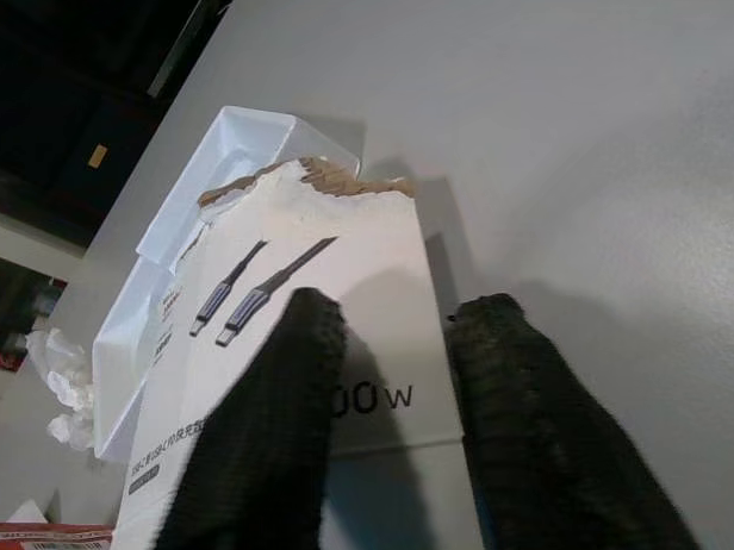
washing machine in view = false
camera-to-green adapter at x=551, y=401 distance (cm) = green adapter not visible
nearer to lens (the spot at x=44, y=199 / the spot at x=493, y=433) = spot at x=493, y=433
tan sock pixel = not in this picture
